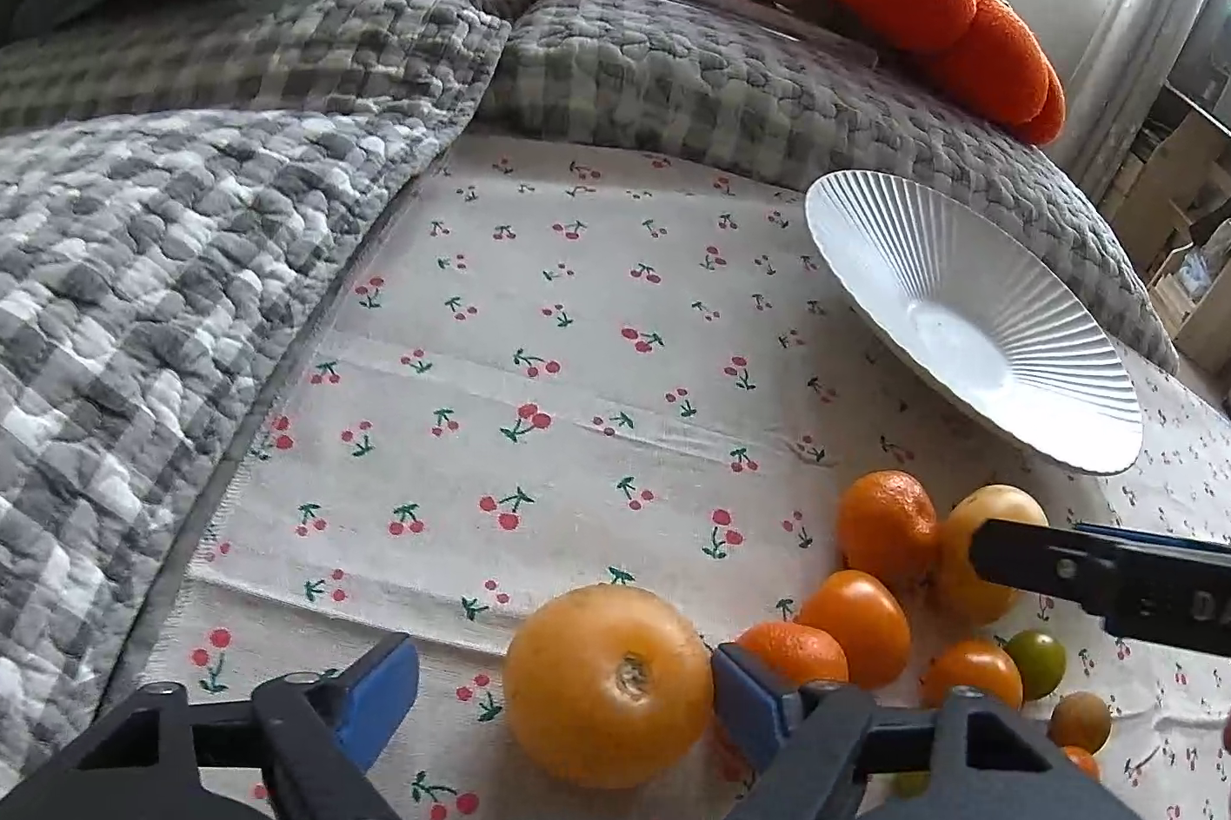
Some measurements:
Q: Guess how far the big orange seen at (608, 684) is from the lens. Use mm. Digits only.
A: 130
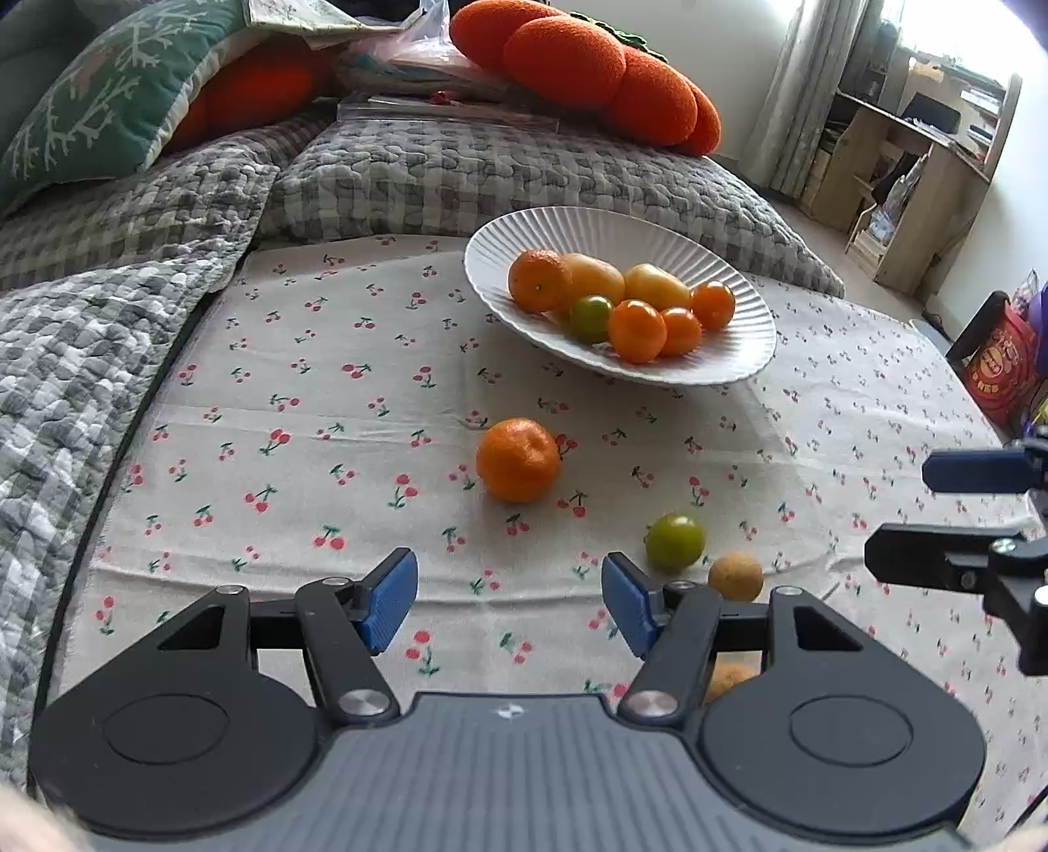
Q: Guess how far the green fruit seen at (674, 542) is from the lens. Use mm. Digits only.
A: 204
